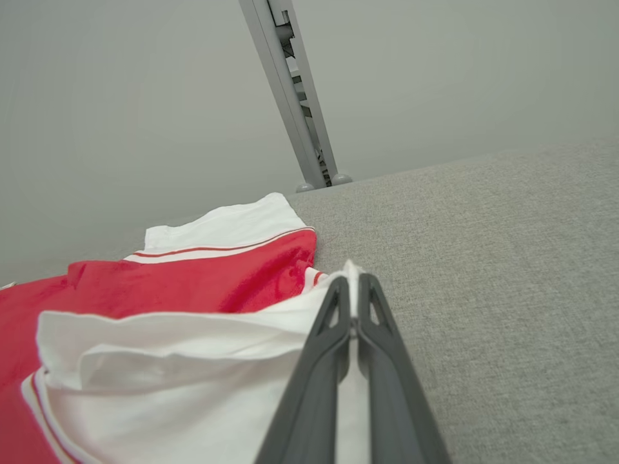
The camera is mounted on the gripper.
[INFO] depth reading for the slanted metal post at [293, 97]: 55.1 cm
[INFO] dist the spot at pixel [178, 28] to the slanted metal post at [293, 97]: 18.3 cm
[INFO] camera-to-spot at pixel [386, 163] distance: 60.0 cm
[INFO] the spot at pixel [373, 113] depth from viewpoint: 54.9 cm
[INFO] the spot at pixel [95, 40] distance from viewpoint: 52.0 cm
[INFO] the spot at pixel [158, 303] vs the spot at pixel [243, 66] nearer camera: the spot at pixel [158, 303]
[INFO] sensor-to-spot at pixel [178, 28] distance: 50.4 cm
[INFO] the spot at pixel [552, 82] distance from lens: 48.0 cm
